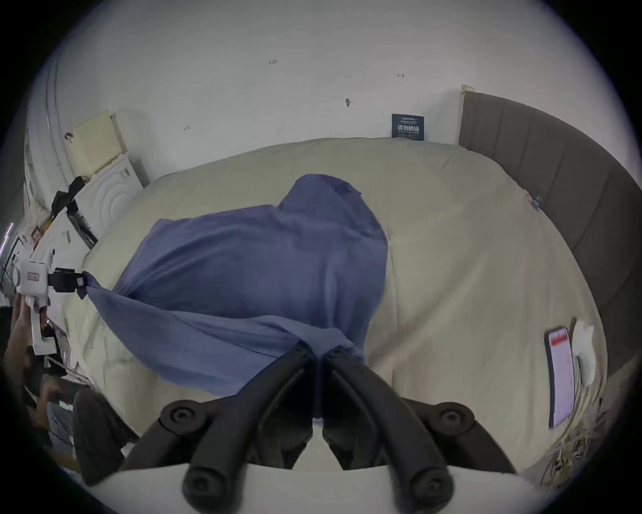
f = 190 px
est. distance the surface at column 225, row 182 to the surface at column 368, row 119: 748 mm
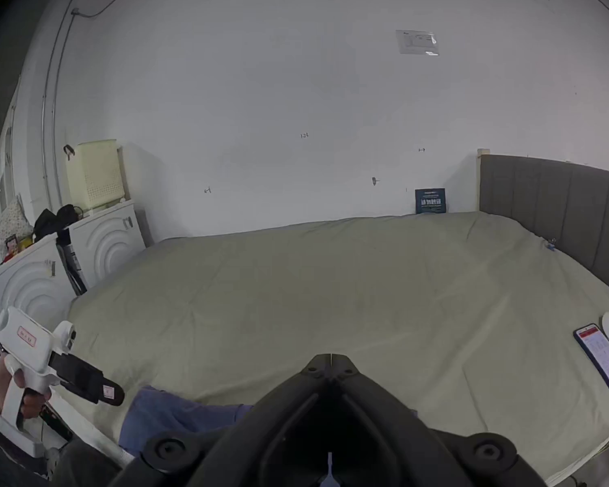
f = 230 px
est. distance the surface at column 463, row 321 to the surface at column 417, row 206: 932 mm
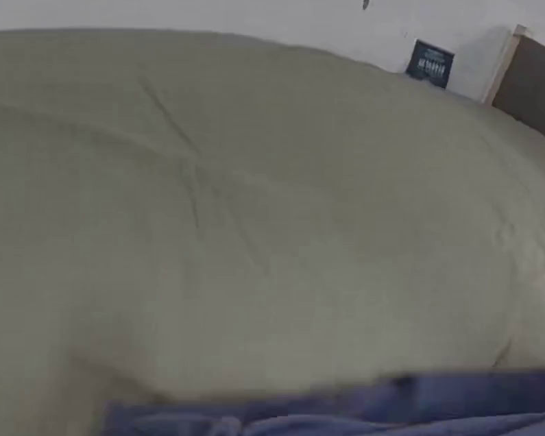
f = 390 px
est. distance the surface at column 480, row 292 to the surface at column 352, row 169: 198 mm
